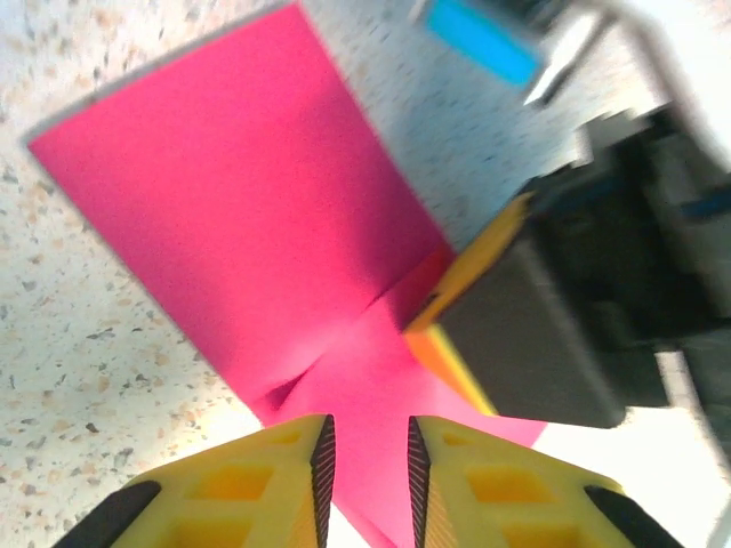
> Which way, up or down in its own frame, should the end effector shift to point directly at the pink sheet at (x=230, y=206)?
up
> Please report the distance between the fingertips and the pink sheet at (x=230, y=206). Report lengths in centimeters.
8.7
